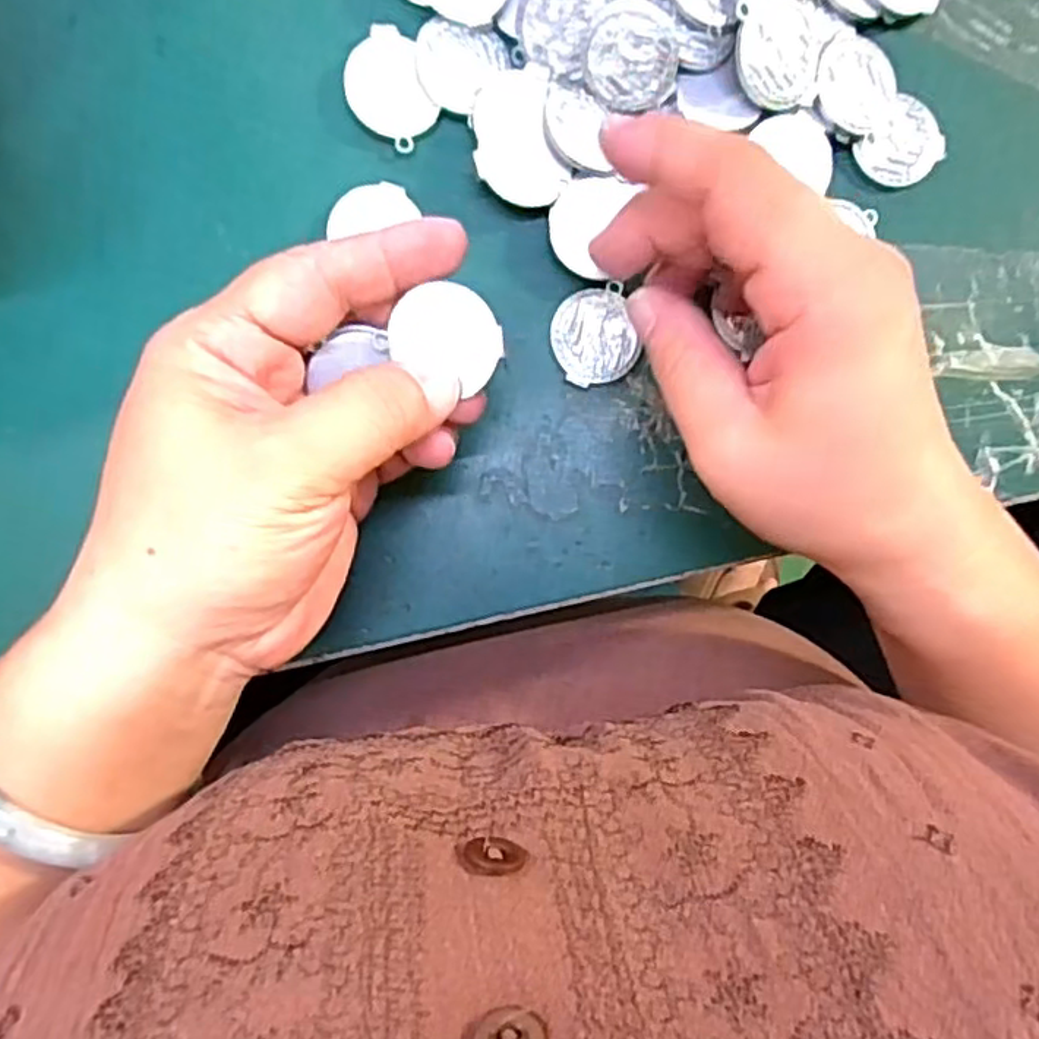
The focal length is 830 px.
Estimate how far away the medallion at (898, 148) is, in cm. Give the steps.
Endpoints: (932, 111), (867, 180)
Actual size ~ 3.1 cm
Size in pixels = sqrt((932 - 867)**2 + (180 - 111)**2) = 95 px
Depth = focal length * actual size / size in pixels = 830 * 3.1 / 95 = 27.1 cm
